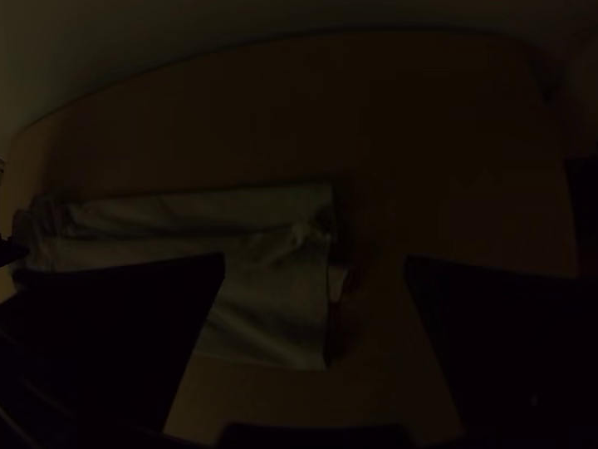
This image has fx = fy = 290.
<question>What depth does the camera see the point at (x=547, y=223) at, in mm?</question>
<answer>Around 238mm</answer>
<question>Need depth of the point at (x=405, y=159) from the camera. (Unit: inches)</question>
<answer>Around 11.1in</answer>
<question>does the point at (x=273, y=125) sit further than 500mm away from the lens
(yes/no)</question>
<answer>No</answer>
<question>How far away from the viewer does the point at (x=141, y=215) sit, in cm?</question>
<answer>Around 32.2cm</answer>
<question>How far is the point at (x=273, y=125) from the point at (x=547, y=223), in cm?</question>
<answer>Around 34.8cm</answer>
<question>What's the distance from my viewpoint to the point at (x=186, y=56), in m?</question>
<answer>Around 0.393m</answer>
